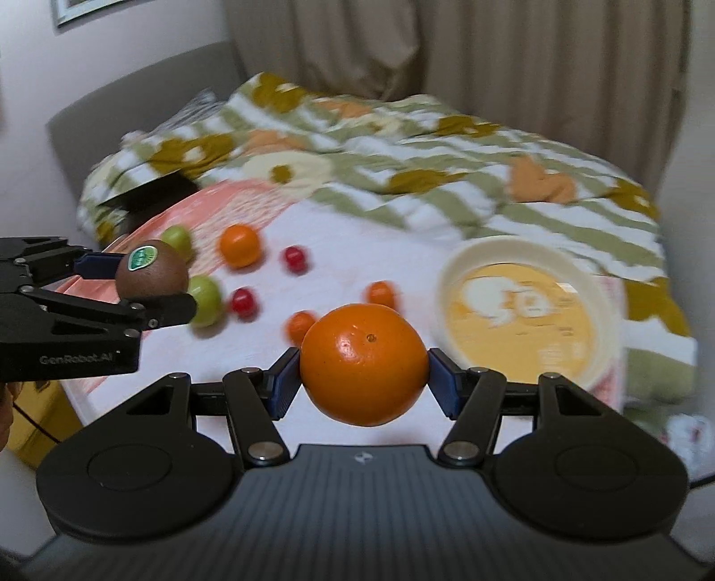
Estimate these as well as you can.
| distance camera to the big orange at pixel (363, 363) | 0.115 metres |
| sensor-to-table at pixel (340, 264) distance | 0.387 metres |
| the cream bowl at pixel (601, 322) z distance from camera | 0.277 metres |
